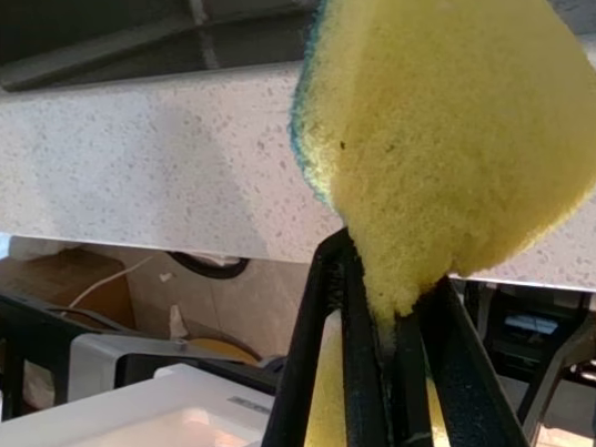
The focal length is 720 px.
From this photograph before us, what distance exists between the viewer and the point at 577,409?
110.4 cm

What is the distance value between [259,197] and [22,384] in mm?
341

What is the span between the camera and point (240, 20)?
0.62 m

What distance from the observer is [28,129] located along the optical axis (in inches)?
19.02

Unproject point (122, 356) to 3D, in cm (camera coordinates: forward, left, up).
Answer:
(52.7, 13.0, -10.0)

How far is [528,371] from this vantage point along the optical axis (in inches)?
38.89

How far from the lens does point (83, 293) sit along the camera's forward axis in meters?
1.79

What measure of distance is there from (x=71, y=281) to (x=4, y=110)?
55.55 inches

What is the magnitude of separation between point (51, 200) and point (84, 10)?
16.5cm

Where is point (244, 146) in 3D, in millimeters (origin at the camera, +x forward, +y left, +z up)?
(379, 28, 39)

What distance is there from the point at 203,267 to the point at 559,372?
0.95 meters

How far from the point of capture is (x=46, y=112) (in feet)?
1.53

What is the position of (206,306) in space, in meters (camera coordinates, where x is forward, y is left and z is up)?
(1.785, 0.227, -0.211)

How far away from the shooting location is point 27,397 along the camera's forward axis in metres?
0.60

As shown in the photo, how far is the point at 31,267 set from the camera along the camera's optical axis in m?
1.89

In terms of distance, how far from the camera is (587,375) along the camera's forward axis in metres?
1.11

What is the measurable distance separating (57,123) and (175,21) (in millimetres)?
211
